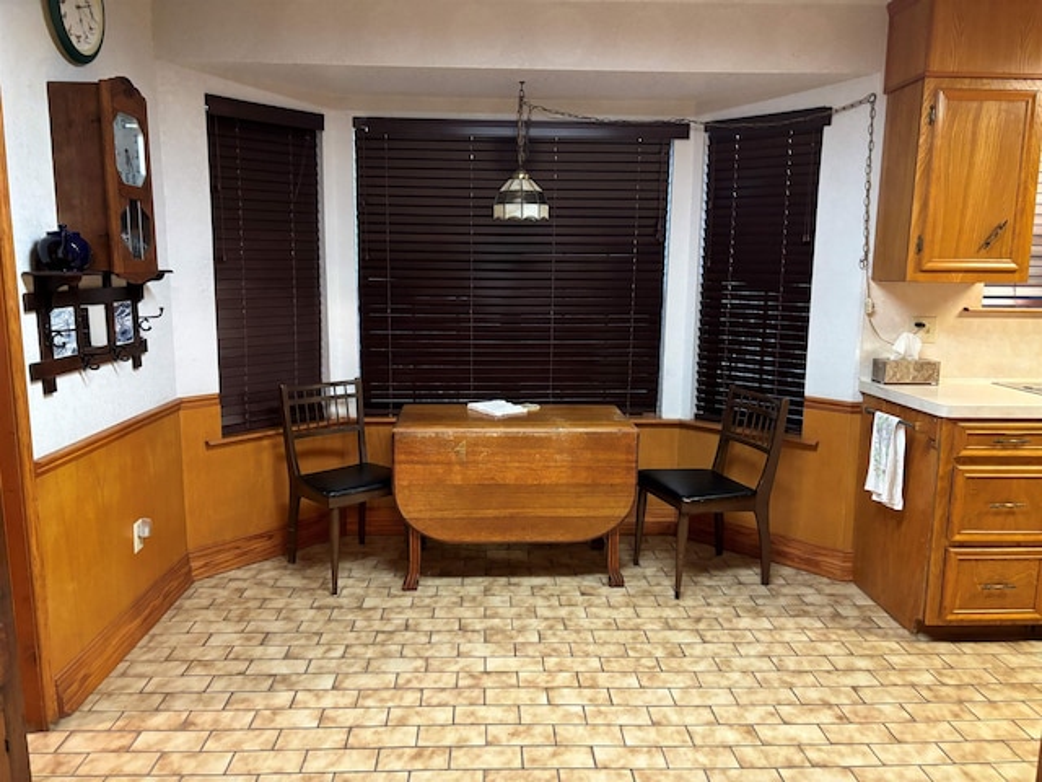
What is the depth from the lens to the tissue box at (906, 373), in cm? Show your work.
Opposite edges: (871, 370), (940, 373)
Physical span across the view ≈ 28.5 cm
Span in pixels = sqrt((940 - 871)^2 + (373 - 370)^2) = 69 px
Focal length ≈ 750 px
Distance from the camera = focal length * physical span / span in pixels = 750 * 28.5 / 69 = 309.8 cm
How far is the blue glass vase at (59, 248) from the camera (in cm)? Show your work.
Opposite edges: (33, 250), (91, 250)
Physical span across the view ≈ 17.2 cm
Span in pixels = 91 - 33 = 58 px
Distance from the camera = focal length * physical span / span in pixels = 750 * 17.2 / 58 = 222.4 cm
